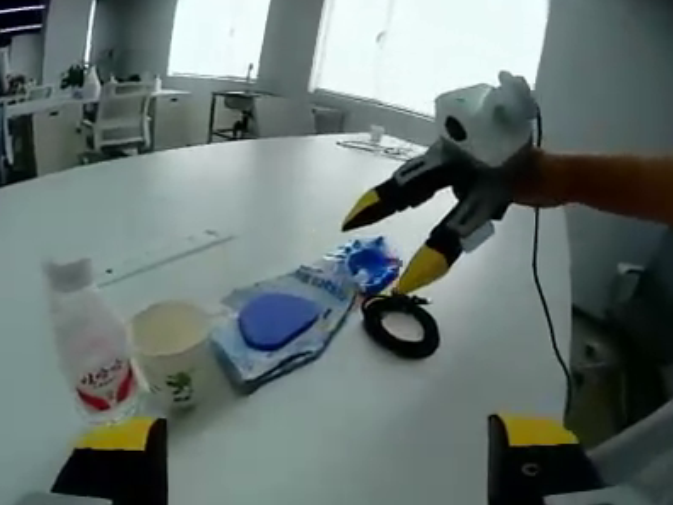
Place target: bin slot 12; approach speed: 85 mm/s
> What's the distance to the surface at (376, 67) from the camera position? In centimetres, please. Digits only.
250.2
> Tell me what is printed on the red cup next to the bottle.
The cup next to the bottle is white or cream rather than red, and it has a green plant-like design on it.
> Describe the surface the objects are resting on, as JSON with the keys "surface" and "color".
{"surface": "table", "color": "white"}
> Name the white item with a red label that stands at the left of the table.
A plastic bottle
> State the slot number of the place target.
Slot 12
